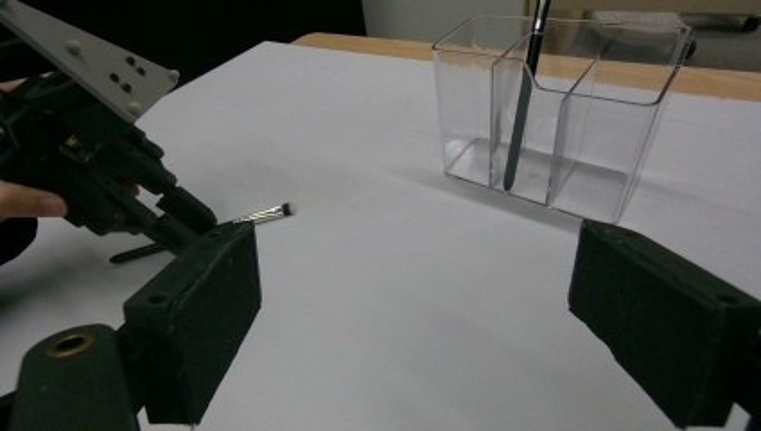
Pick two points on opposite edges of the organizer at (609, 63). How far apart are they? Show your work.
True size ≈ 12.6 cm
Opposite edges: (438, 112), (655, 124)
Size in pixels = √((655 − 438)² + (124 − 112)²) = 217 px
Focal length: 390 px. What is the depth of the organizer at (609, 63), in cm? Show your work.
Distance = focal length × true size / size in pixels = 390 × 12.6 / 217 = 22.6 cm
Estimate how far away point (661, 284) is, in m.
0.070
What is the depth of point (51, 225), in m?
0.360
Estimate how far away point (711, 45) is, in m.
1.504
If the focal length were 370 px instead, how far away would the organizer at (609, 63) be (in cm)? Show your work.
Distance = focal length × true size / size in pixels = 370 × 12.6 / 217 = 21.5 cm
